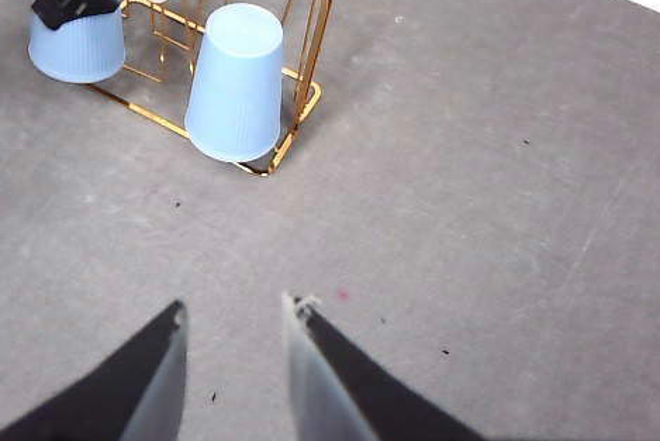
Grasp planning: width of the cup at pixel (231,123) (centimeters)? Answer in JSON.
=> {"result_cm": 7}
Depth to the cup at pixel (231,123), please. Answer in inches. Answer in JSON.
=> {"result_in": 19}
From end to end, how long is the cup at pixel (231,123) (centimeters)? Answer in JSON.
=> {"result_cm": 13}
